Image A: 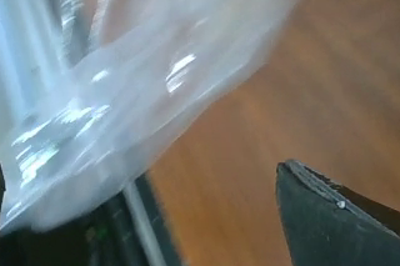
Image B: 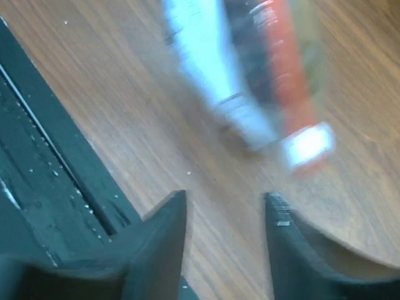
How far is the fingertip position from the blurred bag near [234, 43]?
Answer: 9.7 centimetres
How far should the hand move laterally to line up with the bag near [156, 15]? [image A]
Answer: right by 1.2 centimetres
